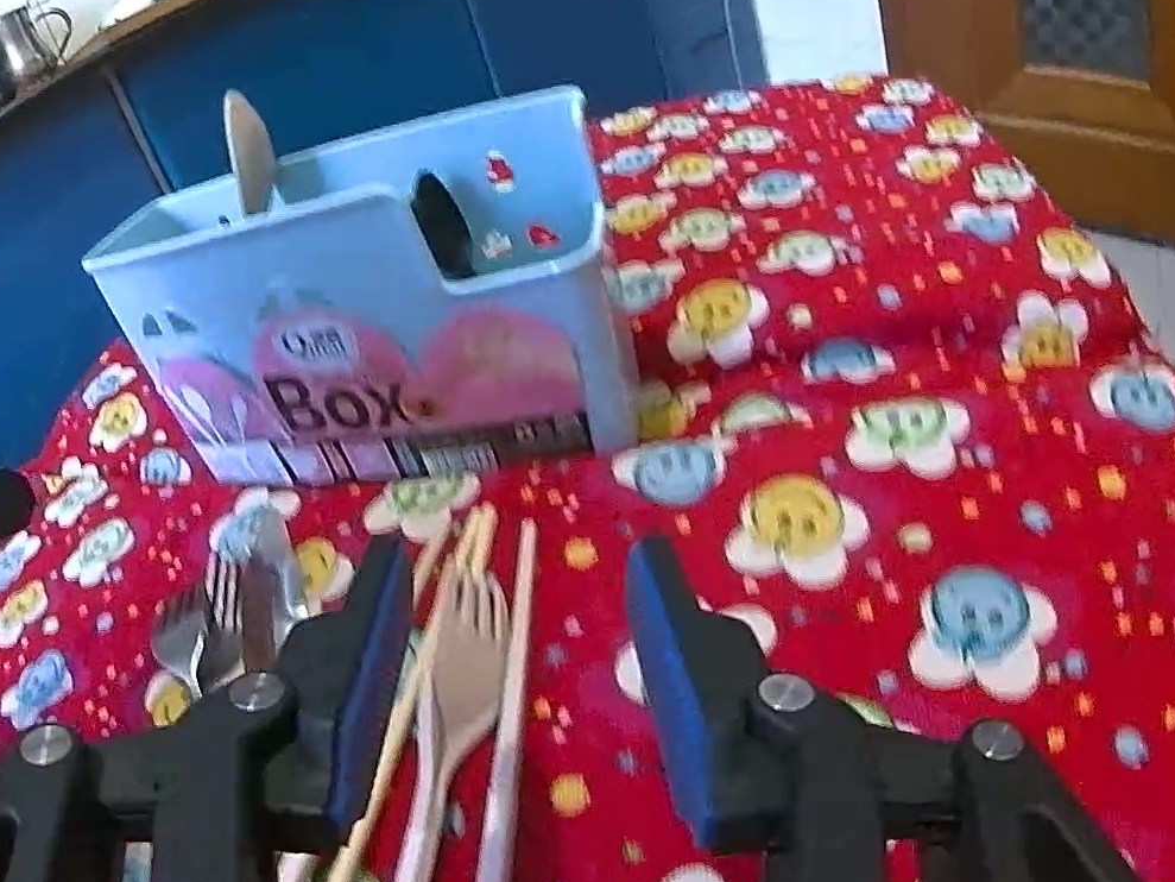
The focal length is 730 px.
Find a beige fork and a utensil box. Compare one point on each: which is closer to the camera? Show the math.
Beige fork: at (469, 665), depth ≈ 17.8 cm
Utensil box: at (311, 347), depth ≈ 23.5 cm
Depths: 17.8 < 23.5
Answer: beige fork
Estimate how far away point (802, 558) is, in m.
0.182
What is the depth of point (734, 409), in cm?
26.1
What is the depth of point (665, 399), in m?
0.282
